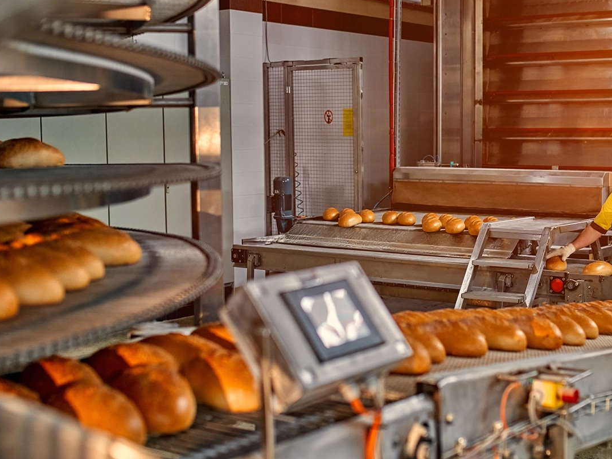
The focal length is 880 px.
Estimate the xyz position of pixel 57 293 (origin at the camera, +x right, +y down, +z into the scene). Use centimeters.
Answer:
(-43, 11, 159)

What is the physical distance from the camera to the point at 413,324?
211cm

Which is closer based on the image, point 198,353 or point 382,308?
point 382,308

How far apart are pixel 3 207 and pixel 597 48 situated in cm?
538

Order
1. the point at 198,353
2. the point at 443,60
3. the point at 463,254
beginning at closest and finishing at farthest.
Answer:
the point at 198,353 < the point at 463,254 < the point at 443,60

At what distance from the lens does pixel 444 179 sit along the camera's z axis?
5252mm

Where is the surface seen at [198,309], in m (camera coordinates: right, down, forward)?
(-0.28, 0.21, 2.36)

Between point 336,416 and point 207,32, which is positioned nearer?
point 336,416

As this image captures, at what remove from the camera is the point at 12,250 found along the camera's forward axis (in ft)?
5.59

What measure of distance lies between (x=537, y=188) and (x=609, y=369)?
285 centimetres

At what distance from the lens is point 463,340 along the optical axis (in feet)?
6.88

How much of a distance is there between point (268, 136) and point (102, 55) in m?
5.94

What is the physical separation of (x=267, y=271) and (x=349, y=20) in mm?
3904

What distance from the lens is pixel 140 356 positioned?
179cm

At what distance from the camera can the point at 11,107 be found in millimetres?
2077

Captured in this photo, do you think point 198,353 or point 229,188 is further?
point 229,188

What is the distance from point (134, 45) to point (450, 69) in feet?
16.5

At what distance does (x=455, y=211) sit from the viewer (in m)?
5.21

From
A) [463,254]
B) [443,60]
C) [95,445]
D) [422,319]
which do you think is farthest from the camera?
[443,60]

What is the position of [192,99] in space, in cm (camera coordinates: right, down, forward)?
(-27, -31, 215)

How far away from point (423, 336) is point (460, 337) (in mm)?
118

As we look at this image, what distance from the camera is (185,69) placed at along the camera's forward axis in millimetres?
1761

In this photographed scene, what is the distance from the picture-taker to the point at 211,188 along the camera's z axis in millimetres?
2230
